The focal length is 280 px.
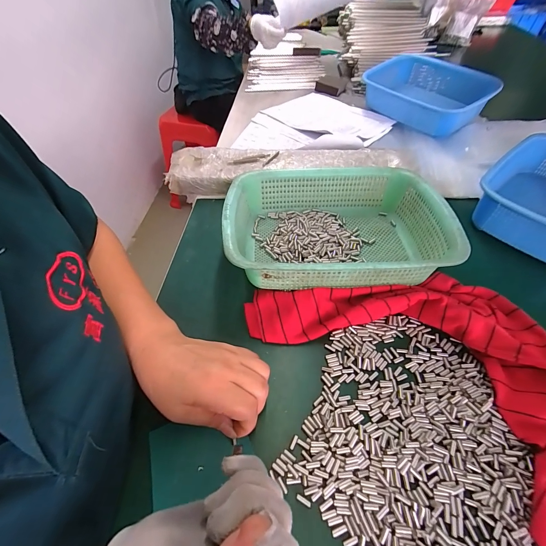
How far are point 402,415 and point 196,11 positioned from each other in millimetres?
1258

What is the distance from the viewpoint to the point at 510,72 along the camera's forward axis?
1247 millimetres

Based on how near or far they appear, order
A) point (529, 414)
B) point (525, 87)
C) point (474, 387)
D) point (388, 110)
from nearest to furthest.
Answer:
point (529, 414)
point (474, 387)
point (388, 110)
point (525, 87)

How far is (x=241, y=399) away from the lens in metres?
0.257

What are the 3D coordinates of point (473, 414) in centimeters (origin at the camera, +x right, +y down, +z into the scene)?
(20.2, 14.2, 28.6)

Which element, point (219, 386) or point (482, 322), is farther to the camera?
point (482, 322)

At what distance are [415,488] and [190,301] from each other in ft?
1.059

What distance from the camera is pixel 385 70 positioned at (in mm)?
797

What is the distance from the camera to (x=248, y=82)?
0.923 metres

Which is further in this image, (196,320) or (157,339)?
(196,320)

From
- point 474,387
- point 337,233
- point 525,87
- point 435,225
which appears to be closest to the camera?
point 474,387

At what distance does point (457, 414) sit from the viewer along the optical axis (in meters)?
0.287

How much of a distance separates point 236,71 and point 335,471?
4.588 ft

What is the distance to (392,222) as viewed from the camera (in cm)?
46.7

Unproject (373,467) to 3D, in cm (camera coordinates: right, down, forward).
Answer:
(9.2, 17.9, 26.2)

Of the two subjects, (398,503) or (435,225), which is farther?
(435,225)

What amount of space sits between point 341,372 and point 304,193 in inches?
11.60

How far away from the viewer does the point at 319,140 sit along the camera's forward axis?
605 millimetres

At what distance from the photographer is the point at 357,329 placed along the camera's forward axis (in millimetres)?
352

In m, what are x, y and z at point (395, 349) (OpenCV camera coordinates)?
(0.147, 0.091, 0.339)

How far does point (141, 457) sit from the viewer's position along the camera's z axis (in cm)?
26.0

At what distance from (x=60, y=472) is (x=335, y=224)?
1.408ft

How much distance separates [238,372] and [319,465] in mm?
112
